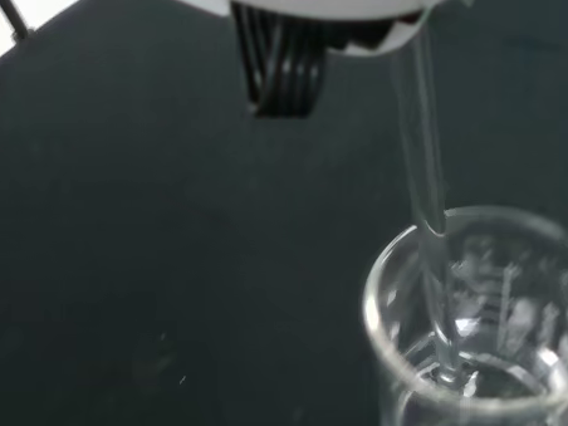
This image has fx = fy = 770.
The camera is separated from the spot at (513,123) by 15.8 in.
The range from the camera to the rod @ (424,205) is 14.7 in.
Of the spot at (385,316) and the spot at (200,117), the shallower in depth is the spot at (385,316).
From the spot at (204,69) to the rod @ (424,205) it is 6.7 in.
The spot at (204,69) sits 18.4 in from the camera.
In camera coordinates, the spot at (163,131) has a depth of 17.2 in.
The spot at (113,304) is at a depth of 14.3 in.
